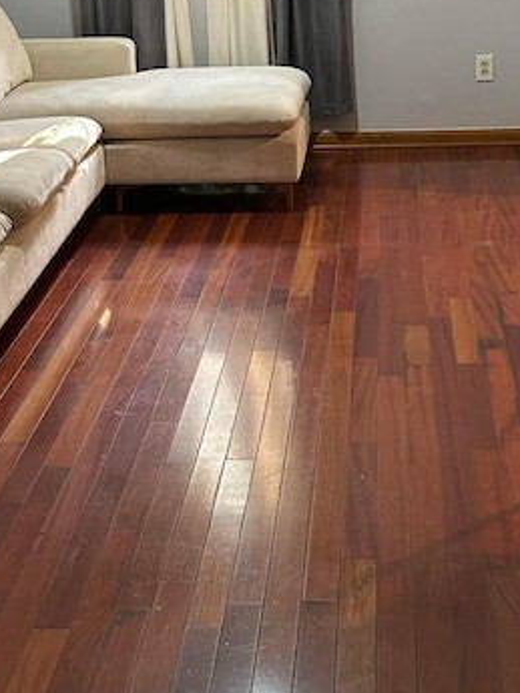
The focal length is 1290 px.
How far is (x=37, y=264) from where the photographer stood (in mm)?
4161

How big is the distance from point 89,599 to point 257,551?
1.25 ft

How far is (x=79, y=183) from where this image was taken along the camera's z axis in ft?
15.5

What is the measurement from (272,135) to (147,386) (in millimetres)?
1706

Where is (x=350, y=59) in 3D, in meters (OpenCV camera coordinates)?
(0.42, -1.33, 5.90)

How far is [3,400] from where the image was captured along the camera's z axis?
3653 mm

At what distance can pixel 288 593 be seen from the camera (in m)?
2.72

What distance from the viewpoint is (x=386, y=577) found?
2.77m

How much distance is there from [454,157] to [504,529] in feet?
10.6

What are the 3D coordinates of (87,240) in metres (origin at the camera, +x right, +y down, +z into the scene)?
(-0.67, -0.42, 5.03)

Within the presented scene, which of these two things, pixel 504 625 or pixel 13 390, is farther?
pixel 13 390

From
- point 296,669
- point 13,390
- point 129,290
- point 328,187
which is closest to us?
point 296,669

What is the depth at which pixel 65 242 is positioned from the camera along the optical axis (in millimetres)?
4767

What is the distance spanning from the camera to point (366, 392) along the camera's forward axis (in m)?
3.59

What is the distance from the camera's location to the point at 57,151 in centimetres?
445

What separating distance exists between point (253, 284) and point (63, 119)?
1087mm

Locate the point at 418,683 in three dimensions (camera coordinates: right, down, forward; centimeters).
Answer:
(28, 59, 244)

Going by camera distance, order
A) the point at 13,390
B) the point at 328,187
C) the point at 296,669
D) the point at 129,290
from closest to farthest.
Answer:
the point at 296,669, the point at 13,390, the point at 129,290, the point at 328,187

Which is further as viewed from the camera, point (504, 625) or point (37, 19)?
point (37, 19)

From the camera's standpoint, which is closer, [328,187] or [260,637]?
[260,637]

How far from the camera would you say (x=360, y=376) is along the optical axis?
369cm

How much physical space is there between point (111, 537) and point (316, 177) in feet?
9.78

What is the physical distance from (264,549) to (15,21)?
3.89 m
